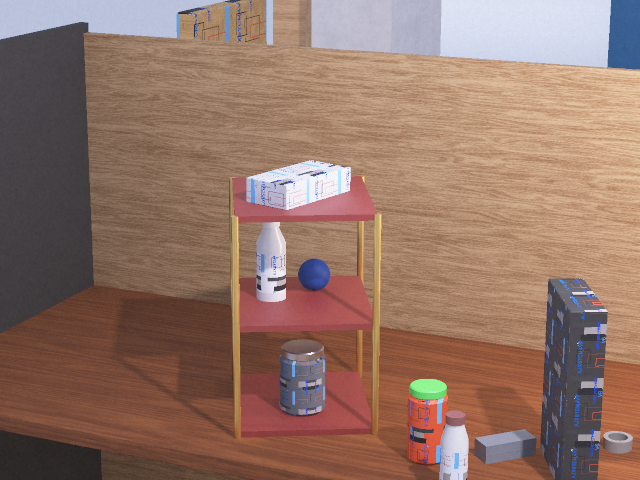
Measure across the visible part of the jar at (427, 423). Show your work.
True span ≈ 13.7 cm
Edge pixels: (427, 379), (427, 465)
Apparent span = 465 - 379 = 86 px
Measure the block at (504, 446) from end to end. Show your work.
True span ≈ 10.1 cm
Edge pixels: (474, 452), (535, 441)
Apparent span = √((535 - 474)² + (452 - 441)²) = 62 px
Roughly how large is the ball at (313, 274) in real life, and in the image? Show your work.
True span ≈ 5.6 cm
Edge pixels: (303, 285), (325, 263)
Apparent span = √((325 - 303)² + (285 - 263)²) = 31 px
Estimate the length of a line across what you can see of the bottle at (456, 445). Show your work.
True span ≈ 3.9 cm
Edge pixels: (441, 445), (467, 445)
Apparent span = 467 - 441 = 26 px
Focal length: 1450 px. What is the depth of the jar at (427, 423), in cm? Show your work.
Depth = focal length · true span / apparent span = 1450 · 13.7 / 86 = 231.0 cm
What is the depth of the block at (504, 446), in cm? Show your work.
Depth = focal length · true span / apparent span = 1450 · 10.1 / 62 = 236.2 cm
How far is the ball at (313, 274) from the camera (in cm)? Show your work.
Depth = focal length · true span / apparent span = 1450 · 5.6 / 31 = 261.9 cm
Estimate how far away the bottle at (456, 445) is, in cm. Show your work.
Depth = focal length · true span / apparent span = 1450 · 3.9 / 26 = 217.5 cm
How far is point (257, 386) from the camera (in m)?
2.63
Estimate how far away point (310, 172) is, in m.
2.44
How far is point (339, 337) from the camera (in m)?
2.91
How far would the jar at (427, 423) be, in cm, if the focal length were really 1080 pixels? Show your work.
Depth = focal length · true span / apparent span = 1080 · 13.7 / 86 = 172.0 cm
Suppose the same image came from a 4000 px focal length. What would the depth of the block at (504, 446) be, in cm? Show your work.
Depth = focal length · true span / apparent span = 4000 · 10.1 / 62 = 651.6 cm
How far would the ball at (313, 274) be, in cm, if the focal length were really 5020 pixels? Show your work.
Depth = focal length · true span / apparent span = 5020 · 5.6 / 31 = 906.8 cm
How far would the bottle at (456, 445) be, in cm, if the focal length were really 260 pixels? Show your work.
Depth = focal length · true span / apparent span = 260 · 3.9 / 26 = 39.0 cm
